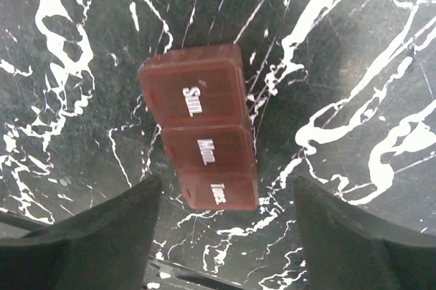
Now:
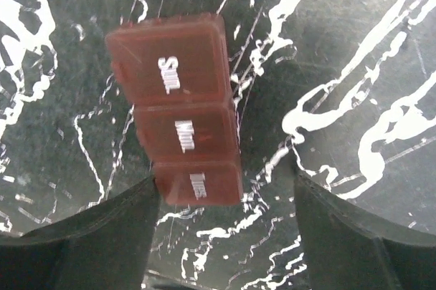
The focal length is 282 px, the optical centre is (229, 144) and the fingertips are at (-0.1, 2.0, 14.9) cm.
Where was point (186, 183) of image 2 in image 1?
[208, 191]
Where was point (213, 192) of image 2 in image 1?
[231, 198]
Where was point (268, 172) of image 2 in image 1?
[283, 179]
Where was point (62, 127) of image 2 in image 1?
[98, 138]
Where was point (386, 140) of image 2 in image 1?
[395, 153]
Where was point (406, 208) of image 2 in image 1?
[417, 214]
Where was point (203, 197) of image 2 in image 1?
[222, 203]
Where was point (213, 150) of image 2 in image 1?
[231, 164]
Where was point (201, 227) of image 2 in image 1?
[221, 226]
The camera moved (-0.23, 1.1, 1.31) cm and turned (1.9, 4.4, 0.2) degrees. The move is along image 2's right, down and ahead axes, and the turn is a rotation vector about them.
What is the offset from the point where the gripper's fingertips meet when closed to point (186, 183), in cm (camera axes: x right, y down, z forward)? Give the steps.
In image 1: (208, 191)
Lens distortion: small
Without the rotation = (208, 191) rotated by (-1.9, -4.4, -0.2) degrees = (186, 201)
Parallax in y = 201 - 183 = 18 px
Pixels from centre = 201 - 144 = 57 px
Depth = (focal length * move down - pixels from centre * move ahead) / parallax = (282 * 1.1 - 57 * 1.31) / 18 = (310.2 - 74.67) / 18 = 235.53 / 18 = 13.1 cm
Right of the camera = (x - centre x) * depth / focal length = (186 - 229) * 13.1 / 282 = -2.0 cm
Down from the camera = (y - centre y) * depth / focal length = (183 - 144) * 13.1 / 282 = 1.8 cm
From the fingertips = (right, down, depth) - fingertips = (-2.0, 1.8, 13.1) - (-0.1, 2.0, 14.9) = (-1.9, -0.2, -1.8) cm
If I closed now, would that point be between the fingertips? maybe
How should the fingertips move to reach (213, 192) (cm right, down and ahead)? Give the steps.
In image 1: (231, 198)
Lens distortion: small
Without the rotation = (231, 198) rotated by (-1.9, -4.4, -0.2) degrees = (209, 208)
Parallax in y = 208 - 192 = 16 px
Pixels from centre = 208 - 144 = 64 px
Depth = (focal length * move down - pixels from centre * move ahead) / parallax = (282 * 1.1 - 64 * 1.31) / 16 = (310.2 - 83.84) / 16 = 226.36 / 16 = 14.1 cm
Right of the camera = (x - centre x) * depth / focal length = (213 - 229) * 14.1 / 282 = -0.8 cm
Down from the camera = (y - centre y) * depth / focal length = (192 - 144) * 14.1 / 282 = 2.4 cm
From the fingertips = (right, down, depth) - fingertips = (-0.8, 2.4, 14.1) - (-0.1, 2.0, 14.9) = (-0.7, 0.4, -0.8) cm
If I closed now, would that point be between the fingertips? yes
